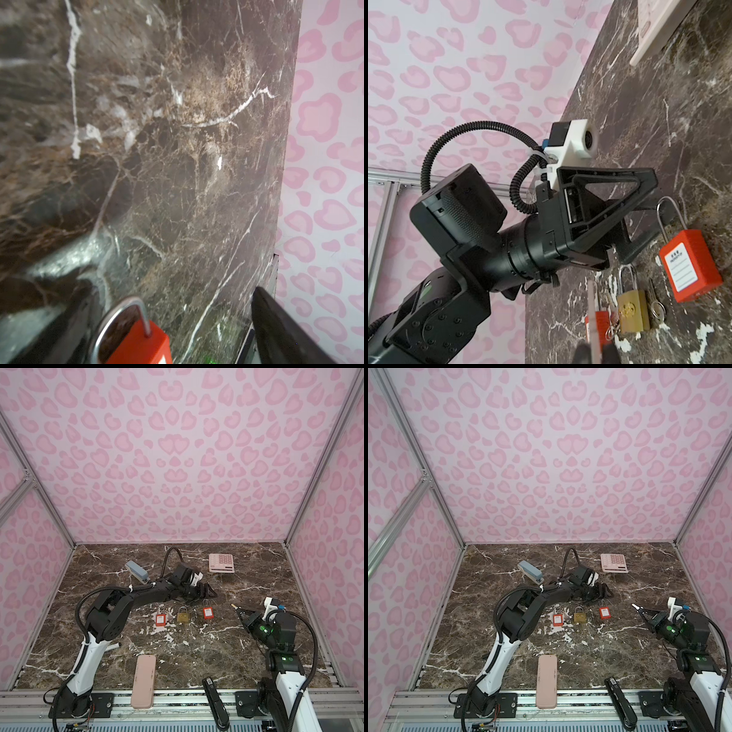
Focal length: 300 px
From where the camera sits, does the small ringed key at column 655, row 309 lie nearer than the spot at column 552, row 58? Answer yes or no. yes
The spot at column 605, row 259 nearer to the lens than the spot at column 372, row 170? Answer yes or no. yes
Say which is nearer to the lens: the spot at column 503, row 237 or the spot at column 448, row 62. the spot at column 503, row 237
